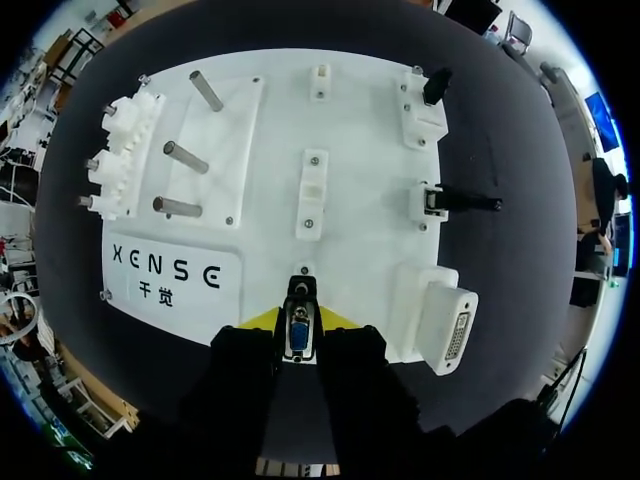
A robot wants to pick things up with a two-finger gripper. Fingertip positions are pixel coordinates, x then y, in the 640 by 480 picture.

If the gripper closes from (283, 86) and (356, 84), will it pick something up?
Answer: Yes

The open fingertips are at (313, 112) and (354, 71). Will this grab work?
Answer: No

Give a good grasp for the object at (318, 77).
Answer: [[295, 82], [344, 84]]

